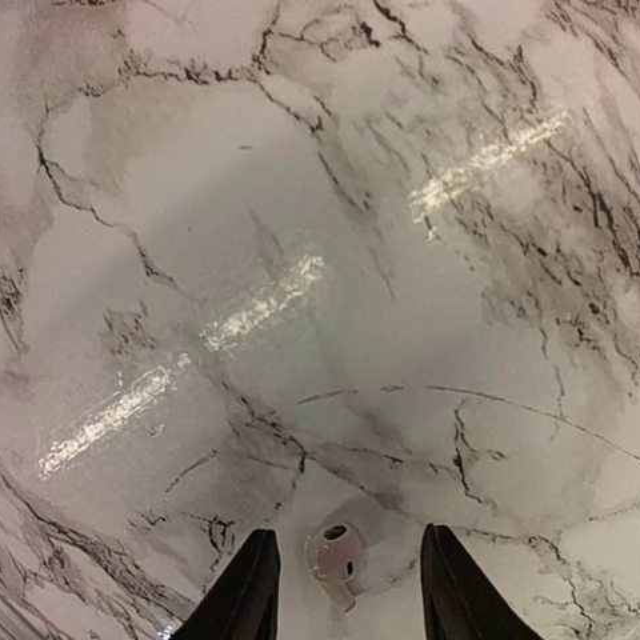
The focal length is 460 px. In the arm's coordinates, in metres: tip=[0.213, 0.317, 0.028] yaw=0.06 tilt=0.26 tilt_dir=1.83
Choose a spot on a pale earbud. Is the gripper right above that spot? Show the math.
Pale earbud: at (334, 547)
Spot straight below the gripper: (355, 504)
Offset right in the picture ≈ -0.005 m
Offset up in the picture ≈ -0.008 m
Picture right, in the arm's axes = (cos(yaw), sin(yaw)) = (cos(0.06), sin(0.06)) = (0.998, 0.060)
Picture up, in the arm's axes = (-sin(yaw), cos(yaw)) = (-0.060, 0.998)
Move = offset right × picture right + offset up × picture up = -0.005 × (0.998, 0.060) + (-0.008) × (-0.060, 0.998) = (-0.005, -0.008) m
New position = tip + move = (0.213, 0.317) + (-0.005, -0.008) = (0.208, 0.309) m
Distance to move = √((-0.005)² + (-0.008)²) = 0.009 m
Lined up (within 0.02 m)? 0.009 < 0.02, so yes
